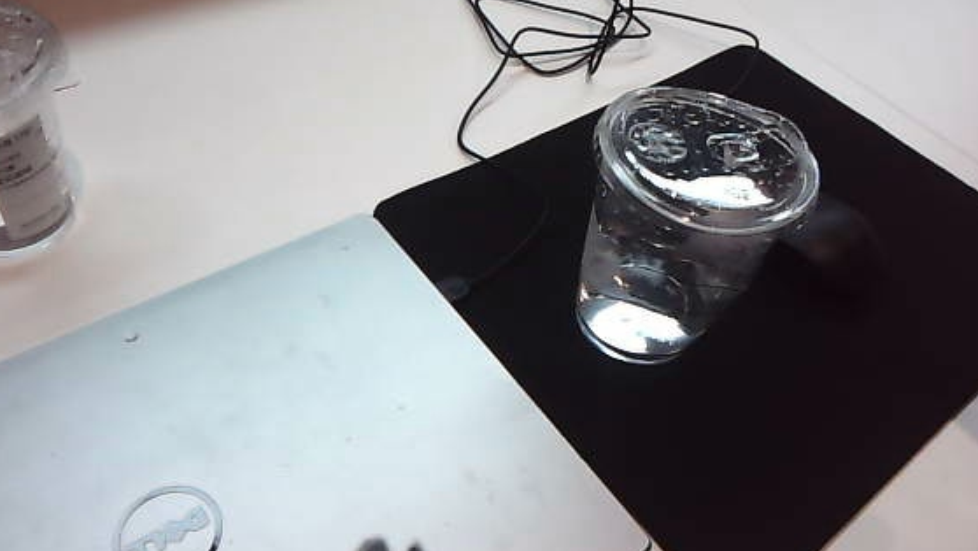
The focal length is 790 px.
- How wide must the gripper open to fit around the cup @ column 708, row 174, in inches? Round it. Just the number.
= 3
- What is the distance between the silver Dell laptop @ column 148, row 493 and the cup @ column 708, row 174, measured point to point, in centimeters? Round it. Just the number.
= 27
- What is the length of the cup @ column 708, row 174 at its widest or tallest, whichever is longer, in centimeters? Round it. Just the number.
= 13
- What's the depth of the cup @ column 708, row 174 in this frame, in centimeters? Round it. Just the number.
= 33
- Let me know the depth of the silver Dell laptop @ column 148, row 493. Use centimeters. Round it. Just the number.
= 33
